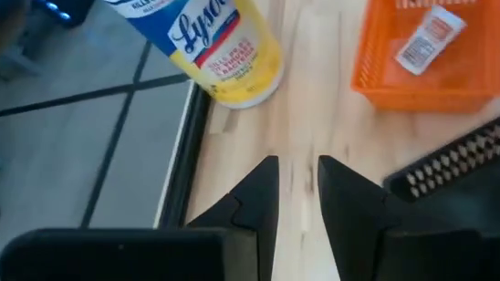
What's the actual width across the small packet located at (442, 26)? Roughly 0.03 m
